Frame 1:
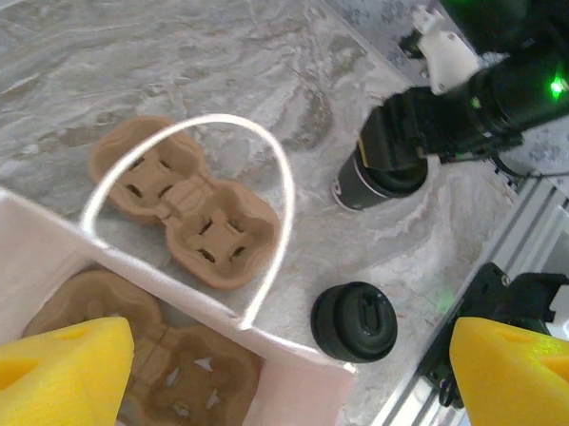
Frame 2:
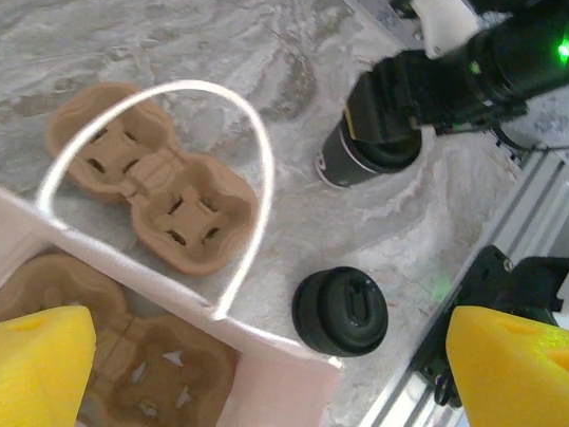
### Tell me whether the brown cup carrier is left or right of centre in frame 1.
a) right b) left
b) left

